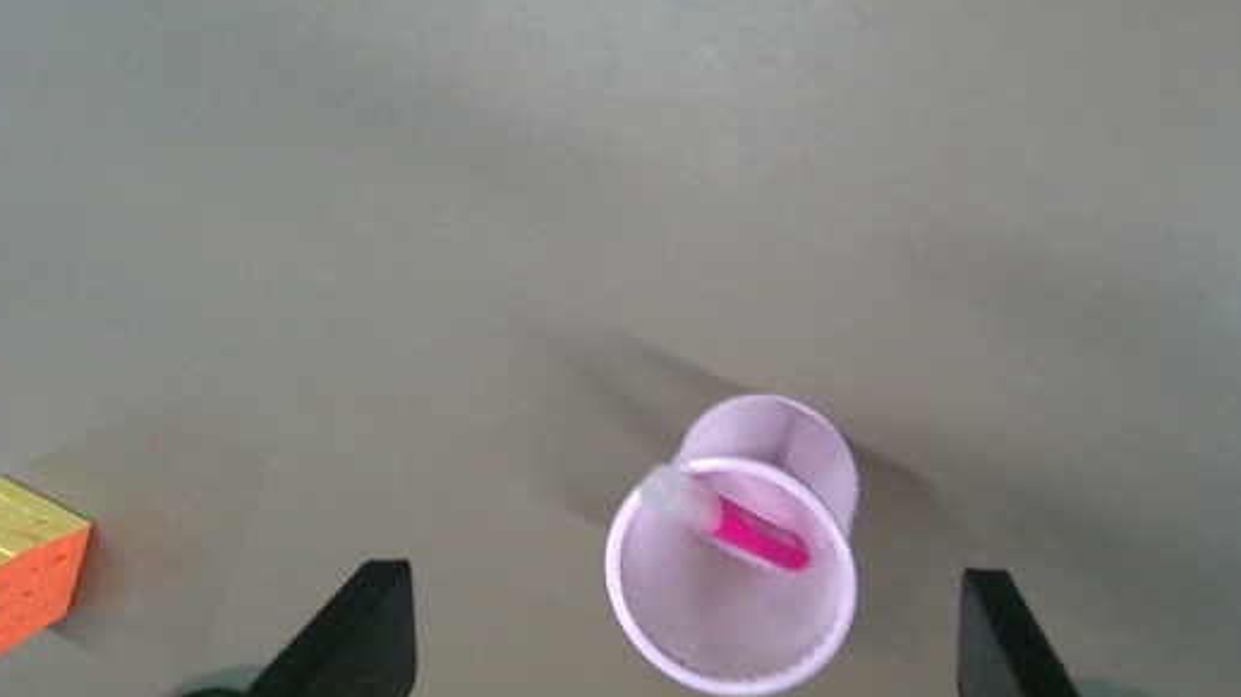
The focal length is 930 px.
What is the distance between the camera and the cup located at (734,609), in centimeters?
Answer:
About 38 cm.
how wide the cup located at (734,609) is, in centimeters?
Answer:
Just about 9 cm.
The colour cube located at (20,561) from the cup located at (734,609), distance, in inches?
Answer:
approx 14 in
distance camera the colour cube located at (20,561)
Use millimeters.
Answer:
That's 450 mm.
